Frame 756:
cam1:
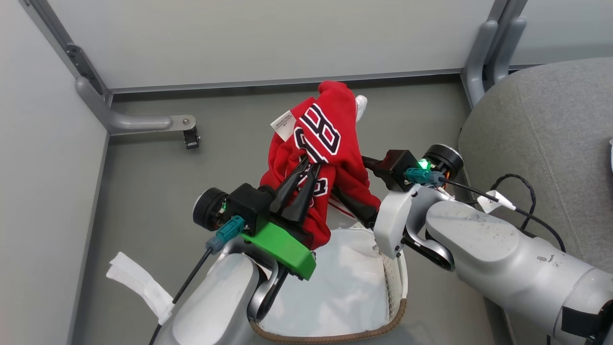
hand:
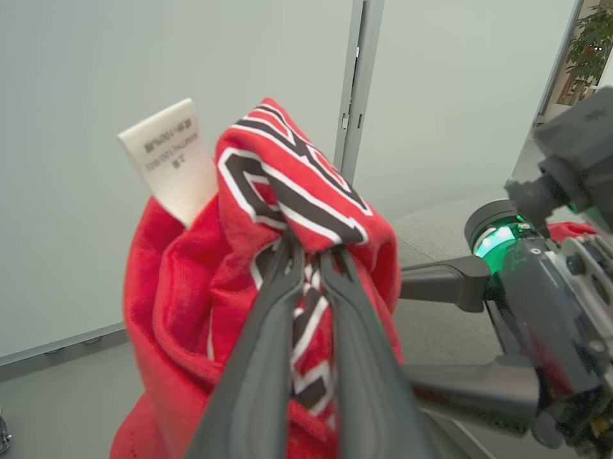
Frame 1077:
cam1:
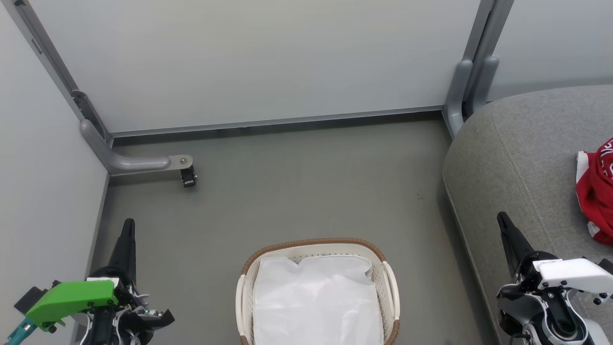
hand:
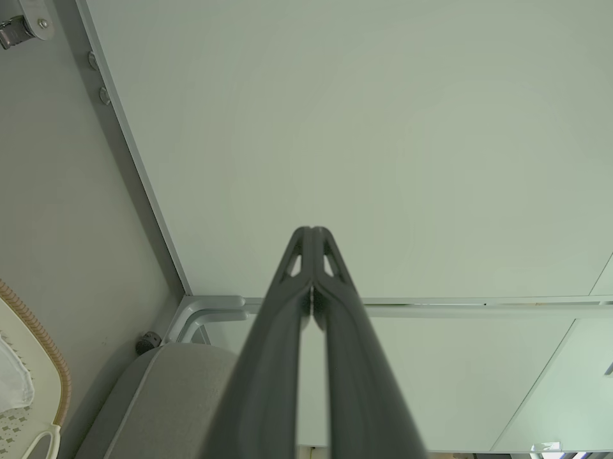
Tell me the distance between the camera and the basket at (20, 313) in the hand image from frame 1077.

It's roughly 35.4 cm from the lens.

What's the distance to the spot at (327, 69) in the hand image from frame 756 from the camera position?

Roughly 65.4 cm.

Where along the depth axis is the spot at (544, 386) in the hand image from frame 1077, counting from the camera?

I'd say 108.7 cm.

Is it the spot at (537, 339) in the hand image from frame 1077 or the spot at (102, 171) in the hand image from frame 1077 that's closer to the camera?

That would be the spot at (102, 171) in the hand image from frame 1077.

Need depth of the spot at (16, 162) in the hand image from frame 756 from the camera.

The spot at (16, 162) in the hand image from frame 756 sits about 43.1 cm away.

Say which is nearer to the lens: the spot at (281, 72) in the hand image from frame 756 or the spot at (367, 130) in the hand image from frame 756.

The spot at (281, 72) in the hand image from frame 756, it seems.

